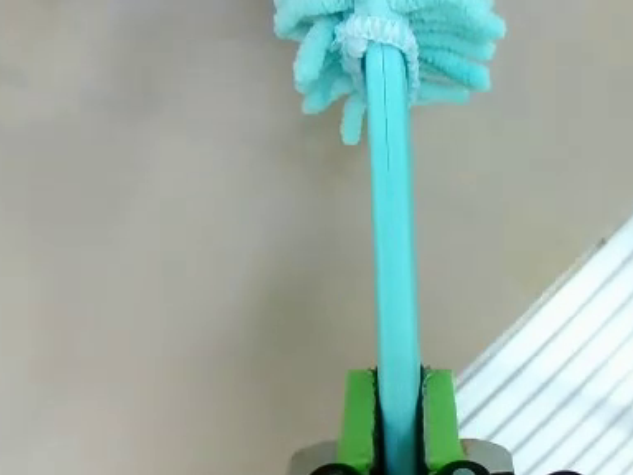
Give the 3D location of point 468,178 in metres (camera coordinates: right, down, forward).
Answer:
(0.085, -0.033, 0.327)

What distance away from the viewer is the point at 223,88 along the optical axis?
12.30 inches

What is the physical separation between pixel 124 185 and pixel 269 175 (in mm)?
80

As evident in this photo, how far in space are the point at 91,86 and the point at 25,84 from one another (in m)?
0.041

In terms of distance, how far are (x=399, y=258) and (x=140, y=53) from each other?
23.5 cm

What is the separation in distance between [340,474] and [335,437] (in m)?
0.251

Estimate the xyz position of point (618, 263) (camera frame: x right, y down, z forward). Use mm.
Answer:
(272, 23, 493)

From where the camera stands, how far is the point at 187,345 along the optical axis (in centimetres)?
33.1

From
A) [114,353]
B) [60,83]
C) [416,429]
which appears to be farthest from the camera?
[114,353]

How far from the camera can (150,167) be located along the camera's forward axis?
316 mm

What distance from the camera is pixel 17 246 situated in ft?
1.042

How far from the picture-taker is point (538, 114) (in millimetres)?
324

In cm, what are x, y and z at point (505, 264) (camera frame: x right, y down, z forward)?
(10.9, 1.6, 33.5)

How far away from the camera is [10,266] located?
319mm

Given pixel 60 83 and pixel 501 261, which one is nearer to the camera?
pixel 60 83

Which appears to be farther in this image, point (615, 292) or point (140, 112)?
point (615, 292)

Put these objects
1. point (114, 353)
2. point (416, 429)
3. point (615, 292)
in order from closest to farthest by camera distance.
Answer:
point (416, 429) < point (114, 353) < point (615, 292)

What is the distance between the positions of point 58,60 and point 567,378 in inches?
18.89

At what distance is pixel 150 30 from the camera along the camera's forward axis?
1.003 ft

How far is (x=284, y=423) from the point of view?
34.1 centimetres

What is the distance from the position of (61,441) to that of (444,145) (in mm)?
290

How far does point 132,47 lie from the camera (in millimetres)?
306

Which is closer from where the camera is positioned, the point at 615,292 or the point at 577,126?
the point at 577,126
